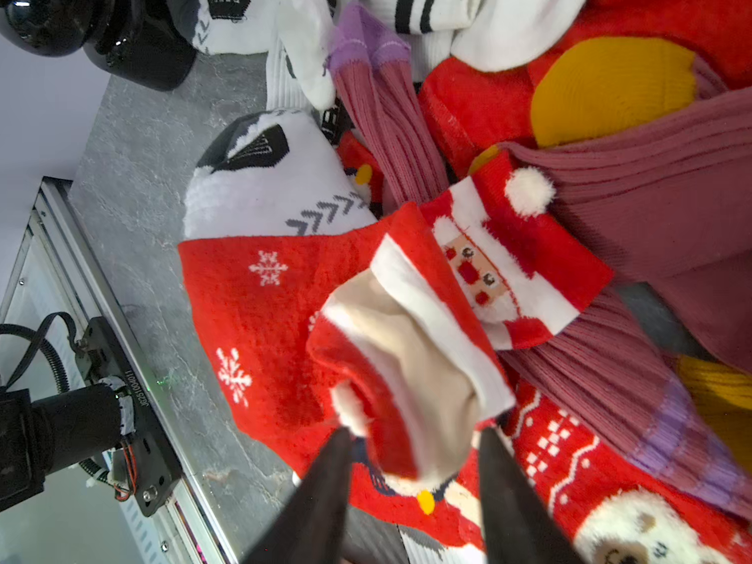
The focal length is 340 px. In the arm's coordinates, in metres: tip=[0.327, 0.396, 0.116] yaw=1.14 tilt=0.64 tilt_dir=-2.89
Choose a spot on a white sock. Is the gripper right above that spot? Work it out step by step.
White sock: at (533, 0)
Going straight down, the gripper lands at: (412, 450)
Error right in the image ≈ 0.028 m
Error up in the image ≈ 0.147 m
Image right, in the arm's axes = (cos(yaw), sin(yaw)) = (cos(1.14), sin(1.14)) = (0.418, 0.909)
Image up, in the arm's axes = (-sin(yaw), cos(yaw)) = (-0.909, 0.418)
Move = error right · image right + error up · image up = 0.028 · (0.418, 0.909) + 0.147 · (-0.909, 0.418) = (-0.122, 0.087) m
New position = tip + move = (0.327, 0.396) + (-0.122, 0.087) = (0.205, 0.483) m
Distance to move = √((-0.122)² + 0.087²) = 0.150 m
Lined up (within 0.02 m)? 0.150 ≥ 0.02, so no
